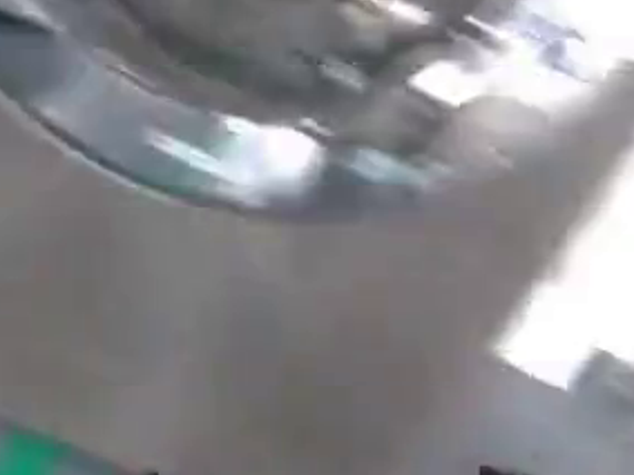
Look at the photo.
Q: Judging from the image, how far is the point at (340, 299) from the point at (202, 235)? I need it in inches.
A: About 5.0 inches, straight-line.
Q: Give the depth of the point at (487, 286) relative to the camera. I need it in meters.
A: I'd say 0.624 meters.
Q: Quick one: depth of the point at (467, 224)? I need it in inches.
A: Its depth is about 23.7 inches.
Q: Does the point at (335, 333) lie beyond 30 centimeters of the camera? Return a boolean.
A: true
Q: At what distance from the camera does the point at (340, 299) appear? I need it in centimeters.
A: Around 62.8 centimeters.
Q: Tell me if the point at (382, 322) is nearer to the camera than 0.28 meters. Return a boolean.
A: false
